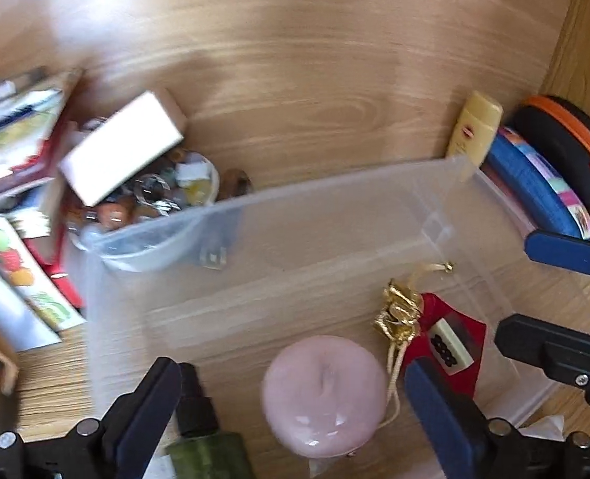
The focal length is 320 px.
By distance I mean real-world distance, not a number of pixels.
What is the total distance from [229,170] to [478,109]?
0.823ft

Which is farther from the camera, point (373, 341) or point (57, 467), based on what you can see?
point (373, 341)

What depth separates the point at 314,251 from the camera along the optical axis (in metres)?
0.226

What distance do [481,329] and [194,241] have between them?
7.95 inches

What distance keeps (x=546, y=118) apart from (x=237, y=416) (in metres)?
0.405

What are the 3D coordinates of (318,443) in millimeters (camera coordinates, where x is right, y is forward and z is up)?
(11, 124, -92)

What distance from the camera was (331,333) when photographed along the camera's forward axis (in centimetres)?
20.0

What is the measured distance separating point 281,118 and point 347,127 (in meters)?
0.066

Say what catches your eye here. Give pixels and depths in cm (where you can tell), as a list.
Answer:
- red velvet pouch [451, 350]: 16.5 cm
- clear plastic bin [347, 183]
- round pink case [326, 397]: 13.0 cm

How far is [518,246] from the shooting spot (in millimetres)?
272

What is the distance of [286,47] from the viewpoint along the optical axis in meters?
0.216

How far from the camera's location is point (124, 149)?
15.7 centimetres

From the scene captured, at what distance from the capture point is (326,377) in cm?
13.7

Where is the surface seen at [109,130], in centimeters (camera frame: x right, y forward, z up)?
(-10.1, 14.9, 6.3)

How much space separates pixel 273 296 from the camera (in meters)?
0.215

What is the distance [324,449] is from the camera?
12.4cm

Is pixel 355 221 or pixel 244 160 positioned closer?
pixel 355 221

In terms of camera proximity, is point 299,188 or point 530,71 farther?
point 530,71
